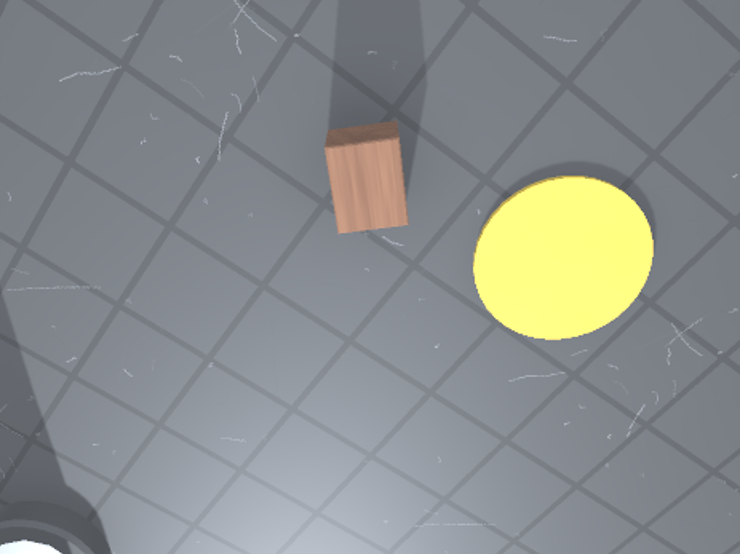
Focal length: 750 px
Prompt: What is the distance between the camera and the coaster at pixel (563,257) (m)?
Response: 0.390 m.

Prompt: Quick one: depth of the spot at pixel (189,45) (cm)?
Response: 34.9 cm.

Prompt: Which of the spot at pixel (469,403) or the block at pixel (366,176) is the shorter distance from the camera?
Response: The block at pixel (366,176).

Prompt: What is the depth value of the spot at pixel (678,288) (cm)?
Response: 40.2 cm.

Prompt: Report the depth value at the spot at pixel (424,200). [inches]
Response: 15.0 in.

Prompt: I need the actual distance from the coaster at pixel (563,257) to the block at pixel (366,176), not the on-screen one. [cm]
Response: 11.8 cm.

